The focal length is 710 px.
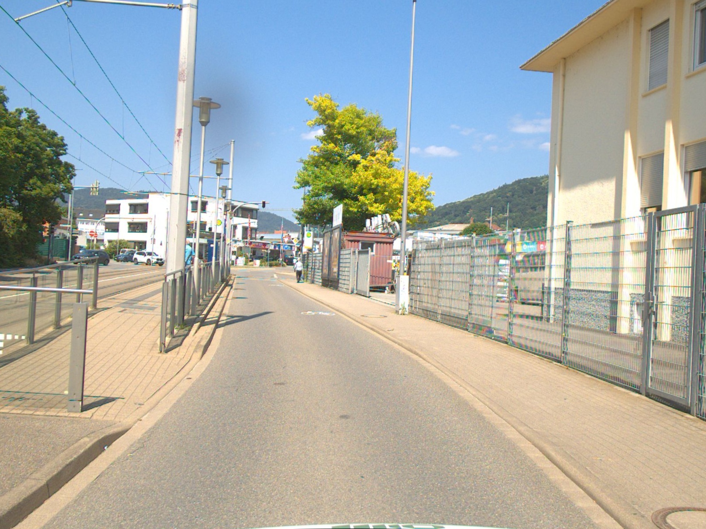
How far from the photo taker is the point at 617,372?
949 cm

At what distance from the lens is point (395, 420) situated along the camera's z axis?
6910 millimetres

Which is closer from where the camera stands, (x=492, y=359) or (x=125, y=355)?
(x=125, y=355)

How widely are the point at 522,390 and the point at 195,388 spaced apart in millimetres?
3959

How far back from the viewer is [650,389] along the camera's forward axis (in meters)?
8.34

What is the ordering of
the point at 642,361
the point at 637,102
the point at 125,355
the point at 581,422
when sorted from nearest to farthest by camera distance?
the point at 581,422 < the point at 642,361 < the point at 125,355 < the point at 637,102

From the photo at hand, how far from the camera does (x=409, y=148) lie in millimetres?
21346

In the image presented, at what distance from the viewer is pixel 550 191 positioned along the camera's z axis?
20.7m

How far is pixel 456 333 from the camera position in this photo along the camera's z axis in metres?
15.2

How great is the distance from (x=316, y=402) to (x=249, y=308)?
581 inches

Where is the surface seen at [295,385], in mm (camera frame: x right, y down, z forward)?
(-697, 1404, 8698)

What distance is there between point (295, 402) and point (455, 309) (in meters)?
9.83

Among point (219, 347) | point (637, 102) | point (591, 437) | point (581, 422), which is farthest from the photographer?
point (637, 102)

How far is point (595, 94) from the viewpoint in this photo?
60.0ft

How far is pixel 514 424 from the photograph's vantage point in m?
6.99

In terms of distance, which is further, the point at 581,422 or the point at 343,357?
the point at 343,357

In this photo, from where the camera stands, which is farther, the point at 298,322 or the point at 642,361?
the point at 298,322

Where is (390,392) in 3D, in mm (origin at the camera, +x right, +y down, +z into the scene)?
(443, 1445, 8478)

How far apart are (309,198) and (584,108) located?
1391 inches

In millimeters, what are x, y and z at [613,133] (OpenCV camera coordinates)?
(6335, -3040, 17349)

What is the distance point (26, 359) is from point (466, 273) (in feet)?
32.9

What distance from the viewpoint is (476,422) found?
697 centimetres

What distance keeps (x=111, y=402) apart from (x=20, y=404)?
0.84 metres
